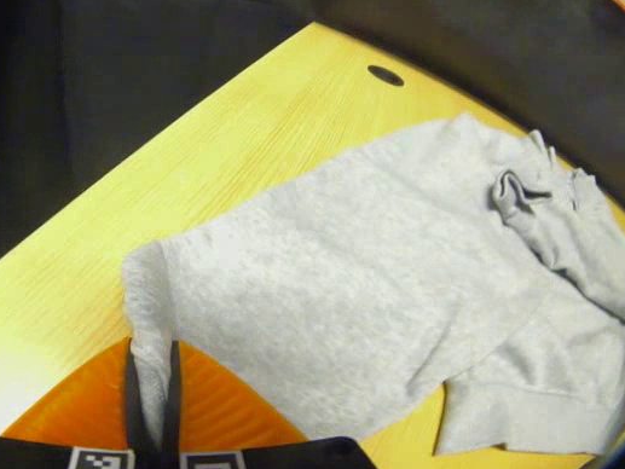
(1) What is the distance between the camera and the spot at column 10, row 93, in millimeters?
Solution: 400 millimeters
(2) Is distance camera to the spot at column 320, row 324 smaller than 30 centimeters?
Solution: yep
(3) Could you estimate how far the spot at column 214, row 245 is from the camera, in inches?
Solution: 7.5 inches
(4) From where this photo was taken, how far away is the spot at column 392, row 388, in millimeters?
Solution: 174 millimeters
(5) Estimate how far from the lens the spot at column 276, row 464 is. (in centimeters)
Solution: 7.4 centimeters
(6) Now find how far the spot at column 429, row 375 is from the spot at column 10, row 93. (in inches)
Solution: 24.6 inches
